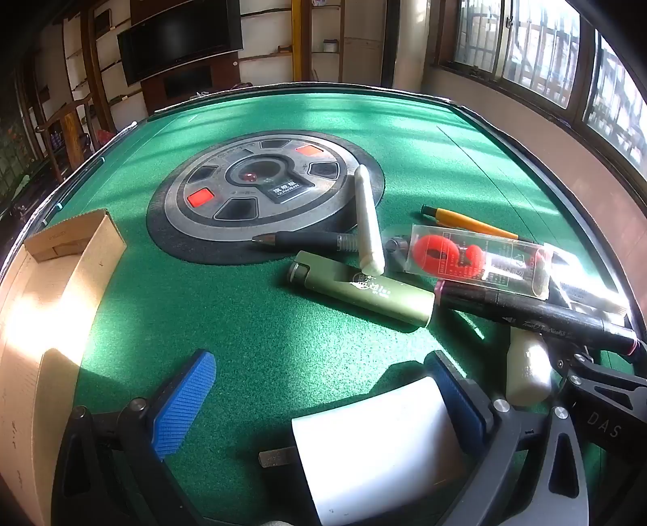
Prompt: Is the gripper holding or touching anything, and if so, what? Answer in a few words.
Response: a white plug adapter

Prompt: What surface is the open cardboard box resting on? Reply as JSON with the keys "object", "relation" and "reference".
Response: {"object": "cardboard box", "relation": "on", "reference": "green table"}

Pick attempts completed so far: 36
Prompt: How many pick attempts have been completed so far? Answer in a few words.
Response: 36 pick attempts

Prompt: Is the white plug adapter near (380, 445) more distant from the camera than 9.6 cm? True or false?
Response: false

Prompt: does the orange pen near (469, 223) exceed 6.5 cm in distance from the camera
True or false?
Response: true

Prompt: Are the camera and the green lighter near (364, 293) separated by more than 7 cm? True or false?
Response: true

Prompt: Tell me the distance between the camera and the round control panel near (259, 190). (Unit: centimeters) Just the number.
Response: 20

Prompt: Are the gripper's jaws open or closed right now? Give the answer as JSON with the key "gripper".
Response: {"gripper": "open"}

